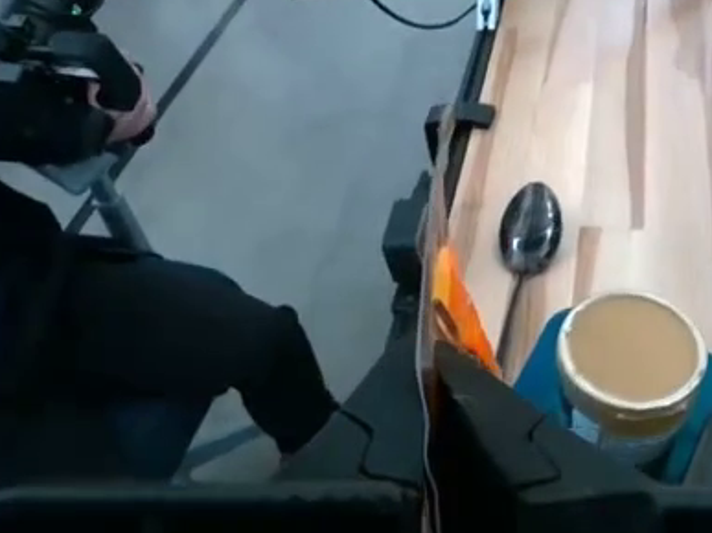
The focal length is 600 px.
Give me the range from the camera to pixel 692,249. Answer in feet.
1.3
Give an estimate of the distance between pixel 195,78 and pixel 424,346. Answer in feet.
8.2
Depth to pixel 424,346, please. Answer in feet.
0.3
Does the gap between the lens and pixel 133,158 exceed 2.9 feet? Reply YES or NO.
YES
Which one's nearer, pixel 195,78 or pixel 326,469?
pixel 326,469
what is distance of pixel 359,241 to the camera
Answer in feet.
5.3
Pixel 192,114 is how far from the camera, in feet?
7.3
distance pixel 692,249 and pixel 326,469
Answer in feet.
1.3
